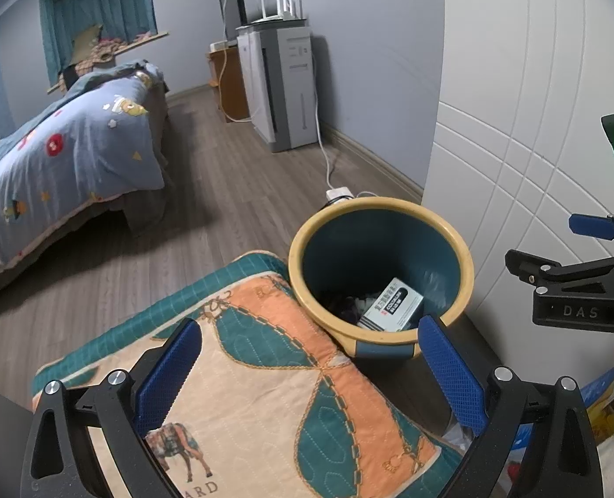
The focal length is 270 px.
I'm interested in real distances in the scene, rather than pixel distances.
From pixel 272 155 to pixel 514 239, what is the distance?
1.026m

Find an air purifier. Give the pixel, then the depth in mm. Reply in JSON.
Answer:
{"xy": [280, 85], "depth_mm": 966}

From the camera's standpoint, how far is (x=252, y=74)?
994mm

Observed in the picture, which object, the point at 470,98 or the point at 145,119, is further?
the point at 145,119

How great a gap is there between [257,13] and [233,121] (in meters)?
0.732

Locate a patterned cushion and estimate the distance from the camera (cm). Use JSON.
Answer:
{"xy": [245, 392], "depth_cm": 27.0}

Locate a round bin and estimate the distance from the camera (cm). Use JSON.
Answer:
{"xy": [460, 291], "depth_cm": 30.6}

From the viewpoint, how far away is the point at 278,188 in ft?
3.162

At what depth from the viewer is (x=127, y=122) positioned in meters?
0.607

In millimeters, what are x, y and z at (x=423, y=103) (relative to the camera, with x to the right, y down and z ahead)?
(318, -396, 612)

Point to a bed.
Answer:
(48,164)

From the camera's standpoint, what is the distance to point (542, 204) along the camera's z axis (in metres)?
0.286

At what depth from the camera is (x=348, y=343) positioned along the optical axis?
0.924 ft

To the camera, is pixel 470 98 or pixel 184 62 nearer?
pixel 470 98

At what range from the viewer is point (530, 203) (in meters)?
0.309

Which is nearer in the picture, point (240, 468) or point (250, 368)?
point (240, 468)

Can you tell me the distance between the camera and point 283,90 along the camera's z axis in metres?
0.985

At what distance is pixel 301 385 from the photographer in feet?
0.877

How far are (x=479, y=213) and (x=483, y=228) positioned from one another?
0.097ft

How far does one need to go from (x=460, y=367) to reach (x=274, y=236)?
2.423 feet

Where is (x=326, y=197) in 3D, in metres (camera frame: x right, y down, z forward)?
(0.065, -0.174, 0.902)
